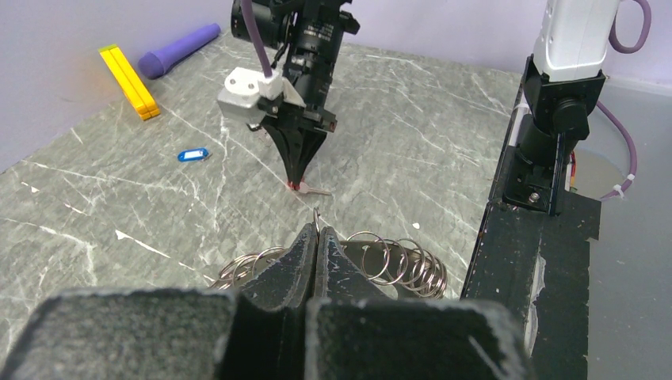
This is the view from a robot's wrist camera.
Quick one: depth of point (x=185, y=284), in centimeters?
39.7
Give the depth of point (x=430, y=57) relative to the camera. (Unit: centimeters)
71.6
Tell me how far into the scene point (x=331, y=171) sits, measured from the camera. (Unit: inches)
20.0
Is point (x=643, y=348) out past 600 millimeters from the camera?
no
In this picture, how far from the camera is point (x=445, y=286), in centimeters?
37.6
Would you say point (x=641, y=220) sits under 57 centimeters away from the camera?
yes
